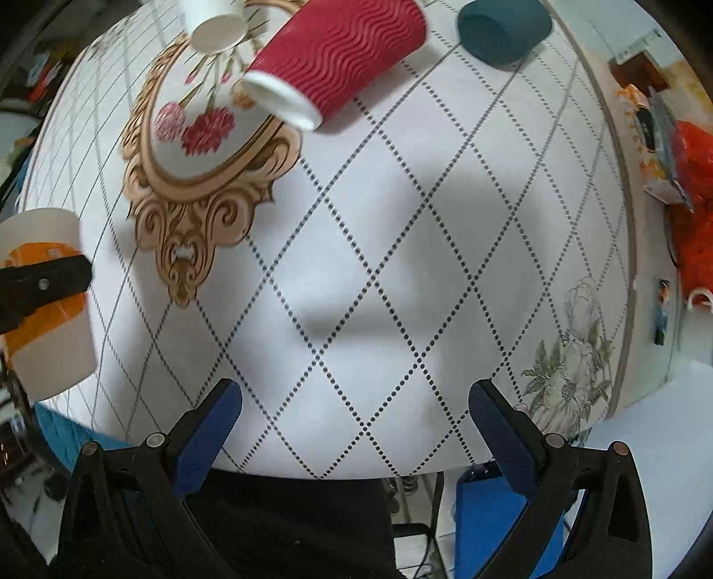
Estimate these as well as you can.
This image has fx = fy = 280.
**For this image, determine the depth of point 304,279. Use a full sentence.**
The camera depth at point 304,279 is 202 mm.

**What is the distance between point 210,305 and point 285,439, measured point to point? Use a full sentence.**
The 3D distance between point 210,305 and point 285,439 comes to 132 mm.

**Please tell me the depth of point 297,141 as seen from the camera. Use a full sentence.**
The distance between the lens and point 297,141 is 193 mm.

